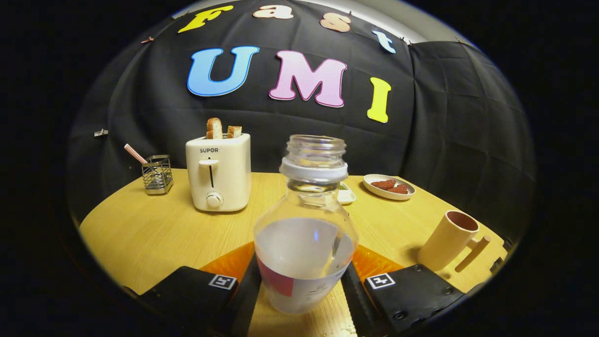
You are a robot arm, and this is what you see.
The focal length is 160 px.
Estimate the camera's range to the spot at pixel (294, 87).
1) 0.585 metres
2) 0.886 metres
1)
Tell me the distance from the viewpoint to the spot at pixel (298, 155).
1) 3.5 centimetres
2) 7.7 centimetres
2)
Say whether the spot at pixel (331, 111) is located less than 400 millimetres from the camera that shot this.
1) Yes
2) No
2)
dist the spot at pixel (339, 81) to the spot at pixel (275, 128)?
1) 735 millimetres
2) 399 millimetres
2)
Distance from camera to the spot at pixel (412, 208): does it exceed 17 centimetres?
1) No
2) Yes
2)
